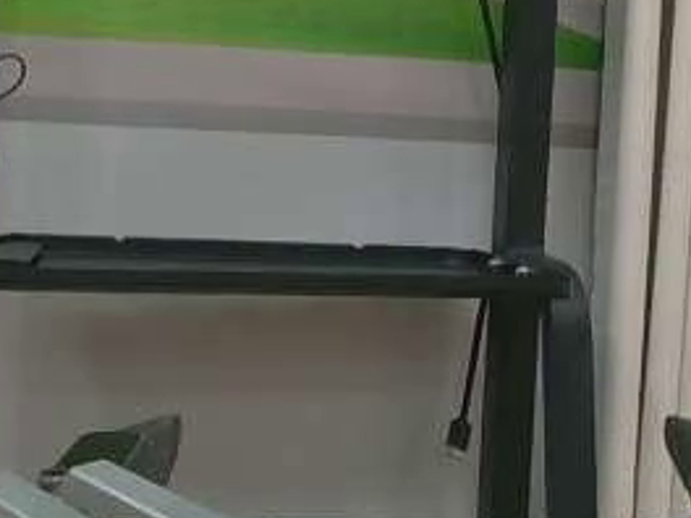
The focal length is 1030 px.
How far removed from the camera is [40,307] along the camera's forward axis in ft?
3.346

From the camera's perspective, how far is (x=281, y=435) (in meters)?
1.076

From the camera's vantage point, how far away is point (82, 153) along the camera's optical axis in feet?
3.320

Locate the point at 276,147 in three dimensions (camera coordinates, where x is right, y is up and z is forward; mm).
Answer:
(-70, 114, 1041)

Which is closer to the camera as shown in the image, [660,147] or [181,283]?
[181,283]

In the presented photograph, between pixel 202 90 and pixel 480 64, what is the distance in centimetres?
29.0

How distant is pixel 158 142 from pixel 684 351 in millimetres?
552

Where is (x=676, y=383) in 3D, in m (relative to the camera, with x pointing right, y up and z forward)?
(0.318, -0.119, 0.980)

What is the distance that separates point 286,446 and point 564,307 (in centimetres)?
36.0

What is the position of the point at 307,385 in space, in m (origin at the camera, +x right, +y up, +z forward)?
(-0.039, -0.131, 1.074)

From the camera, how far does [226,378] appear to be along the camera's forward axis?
105.9 centimetres

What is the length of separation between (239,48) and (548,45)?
30.6 cm

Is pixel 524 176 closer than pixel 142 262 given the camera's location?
No

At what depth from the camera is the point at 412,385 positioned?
1.093m

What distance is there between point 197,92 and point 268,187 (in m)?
0.118

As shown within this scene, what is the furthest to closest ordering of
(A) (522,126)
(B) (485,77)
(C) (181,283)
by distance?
(B) (485,77) → (A) (522,126) → (C) (181,283)

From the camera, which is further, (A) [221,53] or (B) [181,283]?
(A) [221,53]

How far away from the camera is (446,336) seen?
1.093m

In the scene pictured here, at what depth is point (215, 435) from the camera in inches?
41.90

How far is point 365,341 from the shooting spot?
3.539 feet

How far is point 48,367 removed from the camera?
1028mm

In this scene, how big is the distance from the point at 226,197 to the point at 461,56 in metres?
0.285

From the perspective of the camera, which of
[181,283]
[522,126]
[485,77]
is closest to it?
[181,283]
